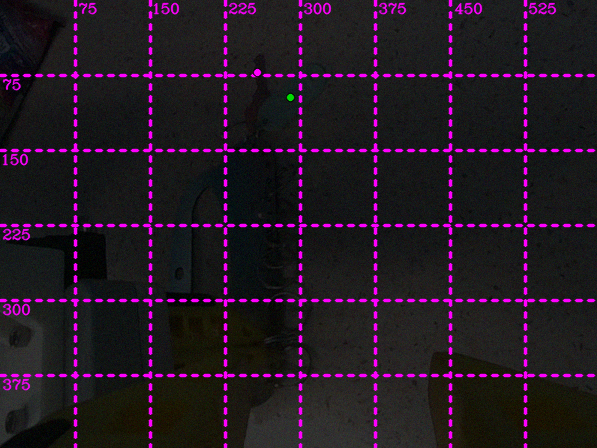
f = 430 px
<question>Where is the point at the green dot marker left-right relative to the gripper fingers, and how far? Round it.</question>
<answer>left 3 cm</answer>
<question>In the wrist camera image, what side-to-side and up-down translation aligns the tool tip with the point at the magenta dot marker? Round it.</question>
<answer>left 5 cm, then up 3 cm</answer>
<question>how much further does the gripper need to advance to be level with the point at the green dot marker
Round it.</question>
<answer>approx. 19 cm</answer>
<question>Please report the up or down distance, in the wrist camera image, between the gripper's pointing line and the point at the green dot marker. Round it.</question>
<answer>up 2 cm</answer>
